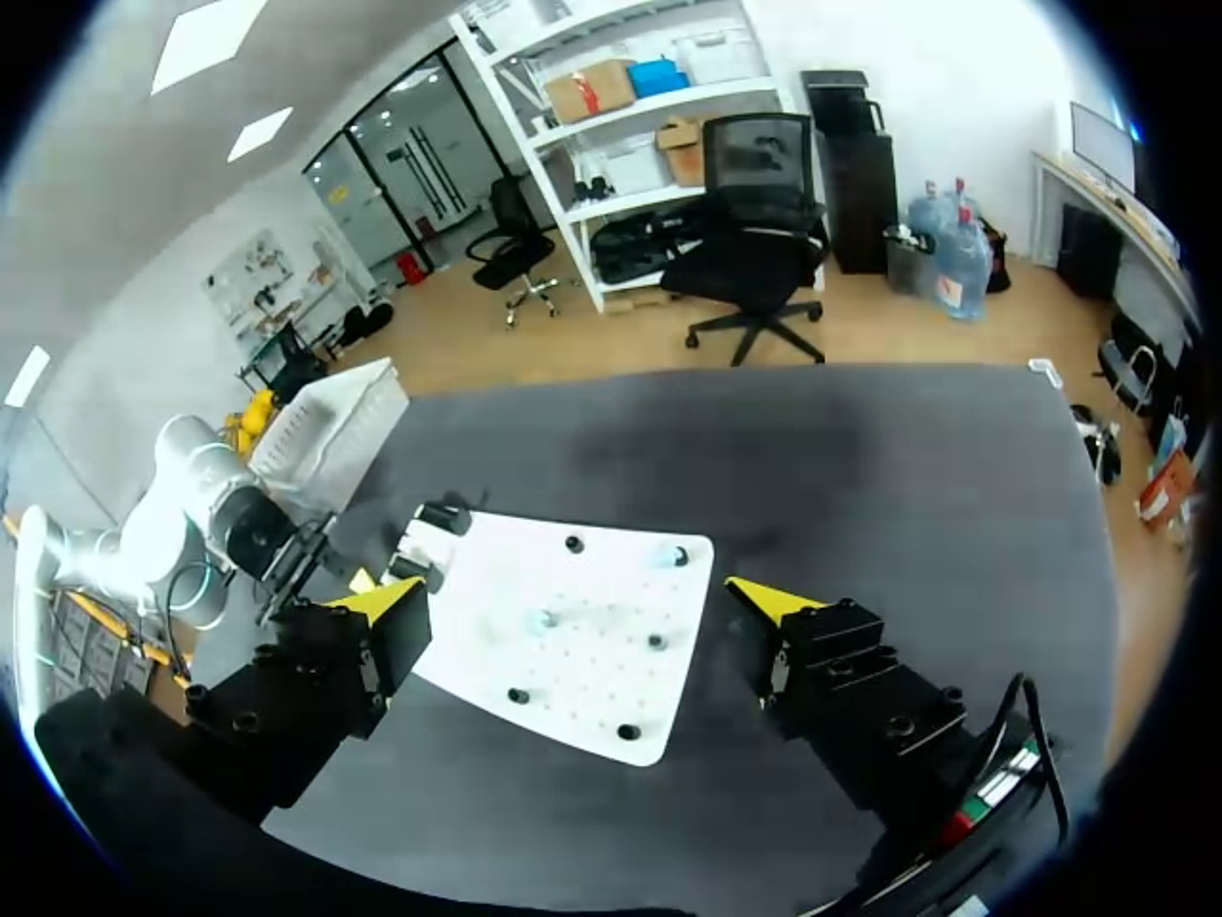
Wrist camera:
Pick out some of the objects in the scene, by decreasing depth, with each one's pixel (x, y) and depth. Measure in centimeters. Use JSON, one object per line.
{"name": "black office chair", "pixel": [302, 367], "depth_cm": 228.9}
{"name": "black office chair", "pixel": [524, 247], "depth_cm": 212.8}
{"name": "white metal shelf", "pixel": [617, 203], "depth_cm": 155.6}
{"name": "white plastic bin", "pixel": [632, 165], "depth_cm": 140.4}
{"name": "black office chair", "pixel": [764, 241], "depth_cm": 125.3}
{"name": "cardboard box", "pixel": [680, 140], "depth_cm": 119.2}
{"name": "white plastic bin", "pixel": [317, 451], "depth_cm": 63.8}
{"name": "white perforated board", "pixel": [579, 637], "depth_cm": 25.3}

